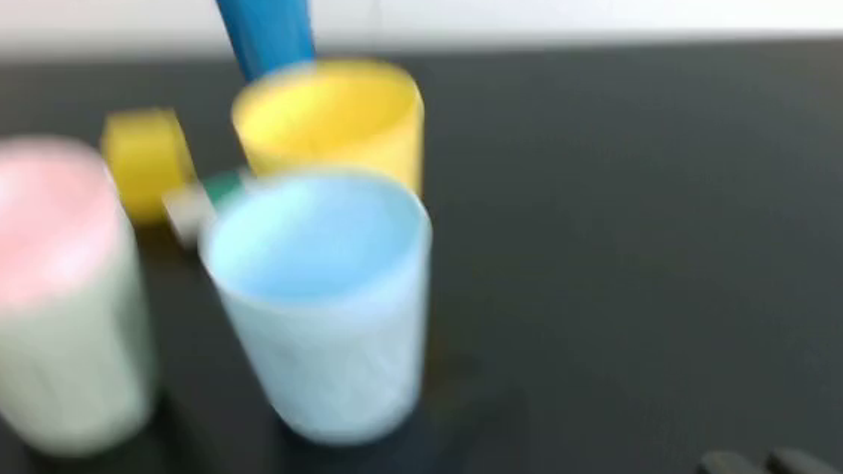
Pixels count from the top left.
Q1. Planning a pinch grasp: is the light blue cup at <316, 257> narrower than the 90 mm finger gap?
A1. Yes

Q2. Identify the one closer to the camera: the yellow cup at <351, 112> or the light blue cup at <316, 257>.
A2. light blue cup

Q3. Work out how long the light blue cup at <316, 257> is. Measure in mm. Number only.
A3. 96

